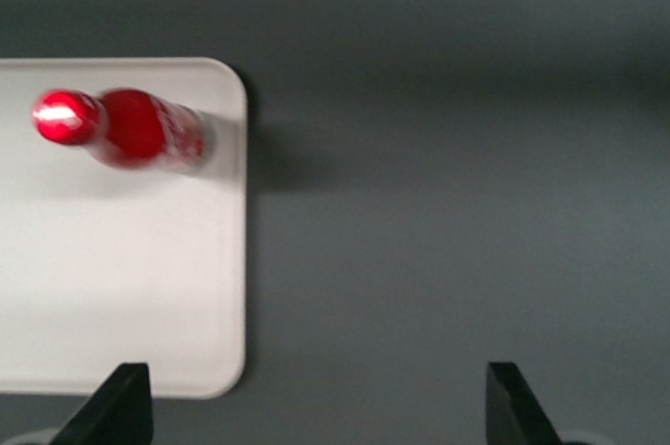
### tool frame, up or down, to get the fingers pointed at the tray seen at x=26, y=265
down

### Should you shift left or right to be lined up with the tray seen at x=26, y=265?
left

